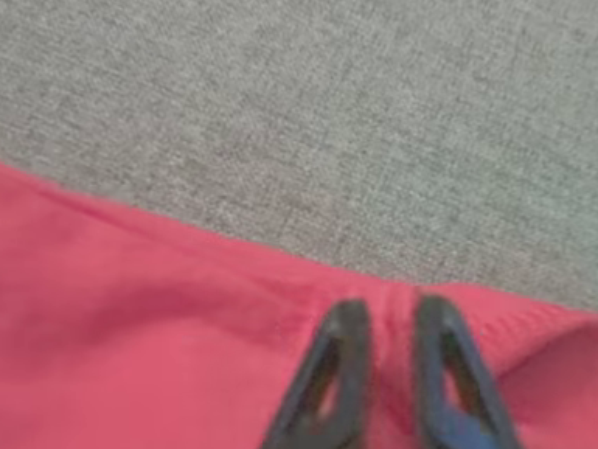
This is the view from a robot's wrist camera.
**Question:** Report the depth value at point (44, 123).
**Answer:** 5.8 in

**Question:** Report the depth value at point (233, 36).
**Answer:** 6.2 in

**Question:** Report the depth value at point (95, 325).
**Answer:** 4.8 in

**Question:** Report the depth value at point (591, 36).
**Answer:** 6.4 in

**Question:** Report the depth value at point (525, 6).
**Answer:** 6.5 in

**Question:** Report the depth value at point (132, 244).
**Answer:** 4.9 in

